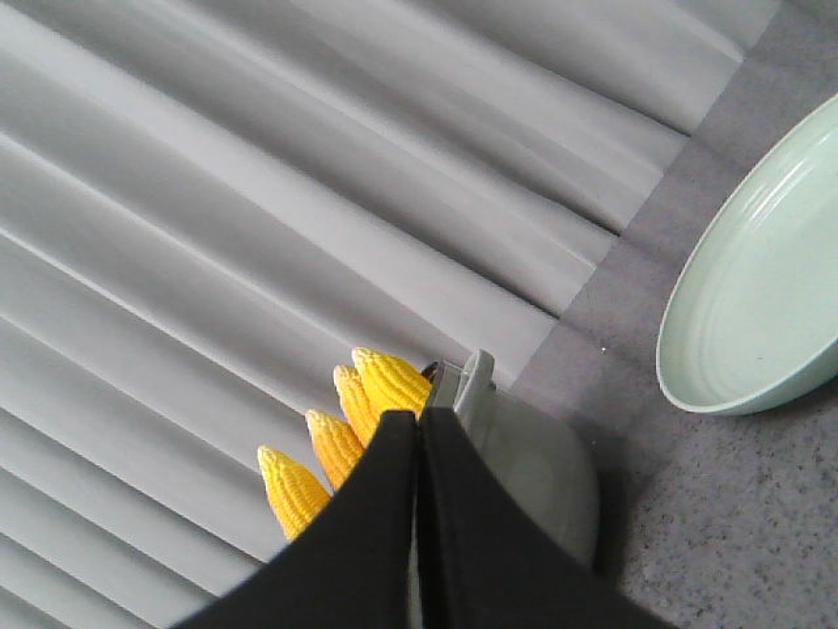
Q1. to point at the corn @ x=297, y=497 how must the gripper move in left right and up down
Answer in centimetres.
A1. 8.9 cm to the left, 25.4 cm down.

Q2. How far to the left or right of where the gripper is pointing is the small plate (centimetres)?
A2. 18.0 cm to the right.

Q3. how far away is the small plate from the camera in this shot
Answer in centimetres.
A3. Approximately 35.3 cm.

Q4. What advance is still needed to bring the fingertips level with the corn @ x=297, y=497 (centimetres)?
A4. Approximately 31.4 cm.

